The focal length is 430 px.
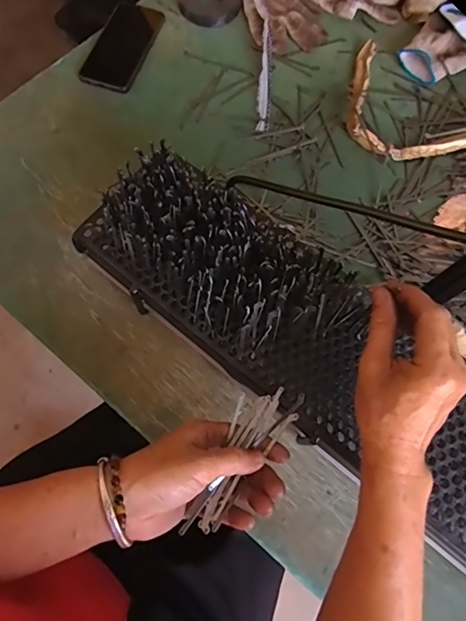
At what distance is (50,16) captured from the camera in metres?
1.323

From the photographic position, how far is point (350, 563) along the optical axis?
12.69 inches

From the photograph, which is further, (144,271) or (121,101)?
(121,101)

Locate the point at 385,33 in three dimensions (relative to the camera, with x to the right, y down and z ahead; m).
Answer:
(0.243, -0.442, 0.658)

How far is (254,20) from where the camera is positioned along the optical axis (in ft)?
2.123

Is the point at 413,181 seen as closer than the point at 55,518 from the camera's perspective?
No

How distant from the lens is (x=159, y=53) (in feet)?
2.020

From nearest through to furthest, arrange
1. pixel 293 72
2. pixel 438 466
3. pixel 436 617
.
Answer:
1. pixel 438 466
2. pixel 436 617
3. pixel 293 72

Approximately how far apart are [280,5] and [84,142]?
0.390 m

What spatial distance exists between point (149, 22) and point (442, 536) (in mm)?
726

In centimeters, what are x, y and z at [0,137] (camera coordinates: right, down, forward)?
(-30.8, -22.9, 55.0)

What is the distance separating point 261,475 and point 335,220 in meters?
0.327

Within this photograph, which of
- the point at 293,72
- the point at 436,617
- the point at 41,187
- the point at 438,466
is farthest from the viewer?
the point at 293,72

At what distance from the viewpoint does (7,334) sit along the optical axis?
1.099m

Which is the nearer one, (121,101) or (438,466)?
(438,466)

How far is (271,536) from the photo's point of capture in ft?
1.431

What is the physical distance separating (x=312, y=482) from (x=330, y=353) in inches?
5.43

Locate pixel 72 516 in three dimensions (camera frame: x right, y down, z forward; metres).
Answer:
(-0.109, 0.139, 0.307)

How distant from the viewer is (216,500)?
0.363 meters

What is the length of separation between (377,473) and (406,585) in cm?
6.7

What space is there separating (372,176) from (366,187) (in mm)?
21

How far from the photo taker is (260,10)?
63.4cm

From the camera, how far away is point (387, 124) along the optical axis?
603 mm
